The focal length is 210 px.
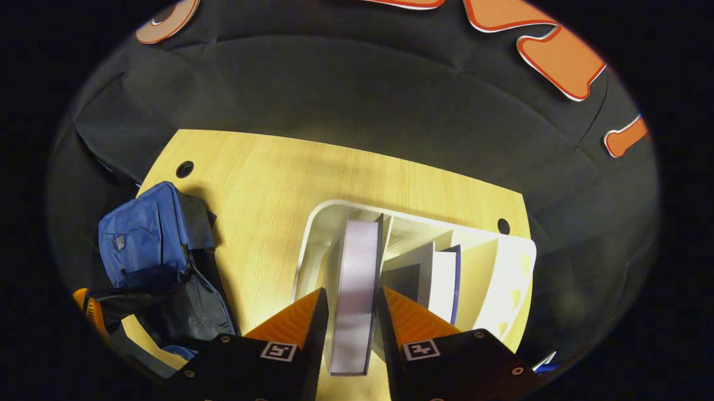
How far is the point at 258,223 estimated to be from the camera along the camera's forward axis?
14.45 inches

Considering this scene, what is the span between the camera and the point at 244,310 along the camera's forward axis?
0.948ft

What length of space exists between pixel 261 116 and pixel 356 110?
0.205 metres

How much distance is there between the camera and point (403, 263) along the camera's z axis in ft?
0.707

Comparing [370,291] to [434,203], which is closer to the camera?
[370,291]

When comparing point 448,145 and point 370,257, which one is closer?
point 370,257

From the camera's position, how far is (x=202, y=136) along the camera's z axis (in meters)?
0.423

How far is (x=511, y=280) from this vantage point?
234 millimetres

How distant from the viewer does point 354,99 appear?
286 mm

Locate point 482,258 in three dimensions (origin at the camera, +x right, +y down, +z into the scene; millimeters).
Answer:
(184, 94, 249)

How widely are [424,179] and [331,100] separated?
0.296 m

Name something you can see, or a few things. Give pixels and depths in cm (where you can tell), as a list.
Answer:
- blue schoolbag [151, 244]
- thick book [355, 289]: 14.1 cm
- cream bookshelf [508, 276]: 23.4 cm
- wooden table [270, 179]: 41.1 cm

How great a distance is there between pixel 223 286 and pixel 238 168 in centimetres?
29.1

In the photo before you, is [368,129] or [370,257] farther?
[368,129]

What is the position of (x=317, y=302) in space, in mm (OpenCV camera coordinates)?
(-27, 79, 124)

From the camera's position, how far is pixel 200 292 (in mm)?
257

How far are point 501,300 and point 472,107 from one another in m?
0.331

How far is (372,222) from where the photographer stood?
0.173m
